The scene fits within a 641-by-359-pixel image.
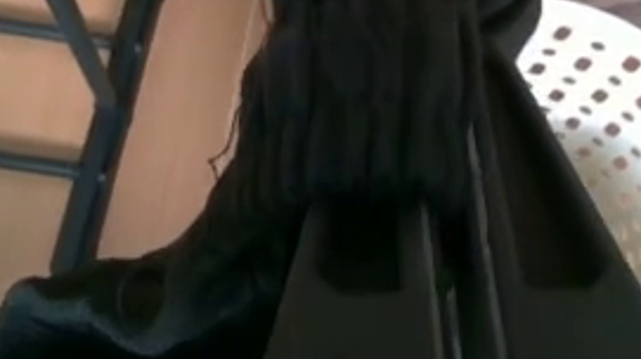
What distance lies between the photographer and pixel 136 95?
3.026 feet

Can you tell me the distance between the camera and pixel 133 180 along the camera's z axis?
904 mm

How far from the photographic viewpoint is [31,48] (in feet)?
3.096

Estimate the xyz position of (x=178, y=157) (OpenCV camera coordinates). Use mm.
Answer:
(-163, -28, 916)

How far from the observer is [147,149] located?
0.916 meters

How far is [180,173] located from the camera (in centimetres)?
91.0

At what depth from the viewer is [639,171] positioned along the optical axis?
762mm

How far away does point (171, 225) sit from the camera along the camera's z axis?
892 millimetres

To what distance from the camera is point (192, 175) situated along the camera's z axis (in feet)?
2.991

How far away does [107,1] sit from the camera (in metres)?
0.969

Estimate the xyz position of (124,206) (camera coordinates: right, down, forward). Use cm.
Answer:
(-21.8, 2.8, 89.4)
